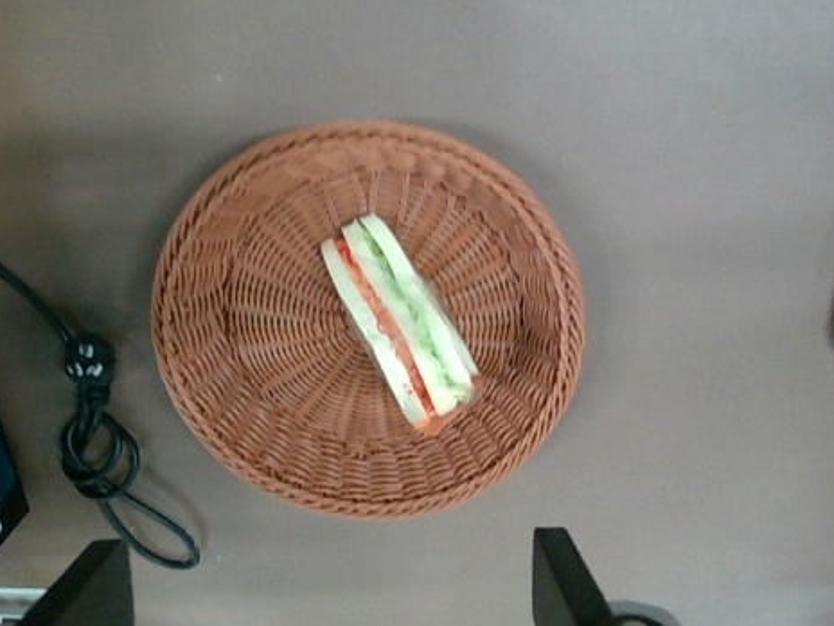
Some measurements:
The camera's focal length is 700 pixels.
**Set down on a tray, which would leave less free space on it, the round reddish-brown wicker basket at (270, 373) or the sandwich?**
the round reddish-brown wicker basket

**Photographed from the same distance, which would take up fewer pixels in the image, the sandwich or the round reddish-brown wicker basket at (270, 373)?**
the sandwich

